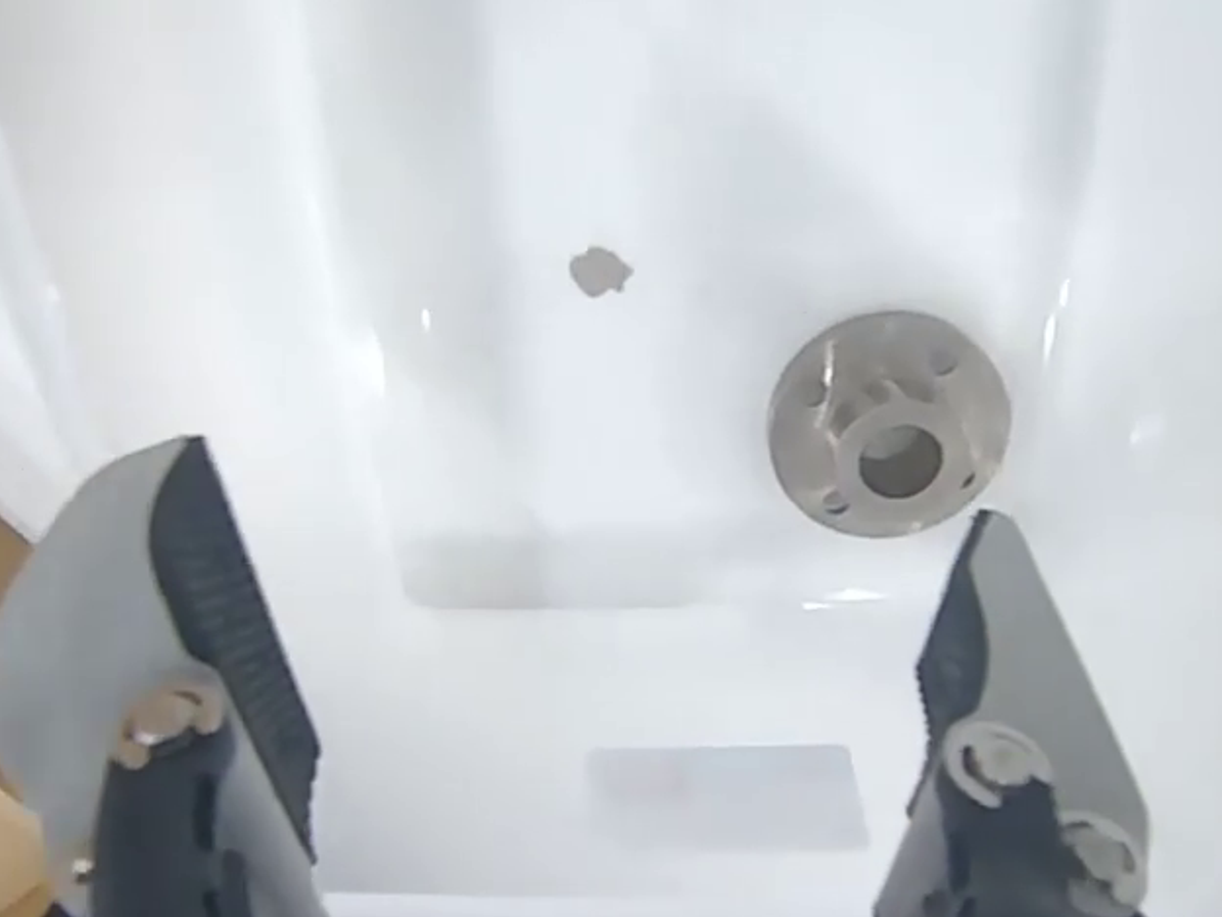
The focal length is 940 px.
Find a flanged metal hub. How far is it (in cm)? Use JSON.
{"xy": [893, 426], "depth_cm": 20.8}
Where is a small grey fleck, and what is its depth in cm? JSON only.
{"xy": [600, 267], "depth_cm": 21.4}
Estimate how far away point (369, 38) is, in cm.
19.6
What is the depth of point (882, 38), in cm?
18.6
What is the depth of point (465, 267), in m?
0.217
